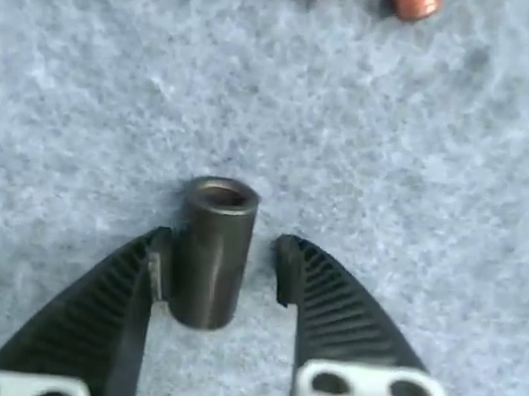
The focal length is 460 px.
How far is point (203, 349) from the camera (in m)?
0.13
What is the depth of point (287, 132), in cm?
10.6
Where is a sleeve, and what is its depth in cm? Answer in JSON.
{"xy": [214, 246], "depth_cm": 10.1}
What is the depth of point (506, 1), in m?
0.10
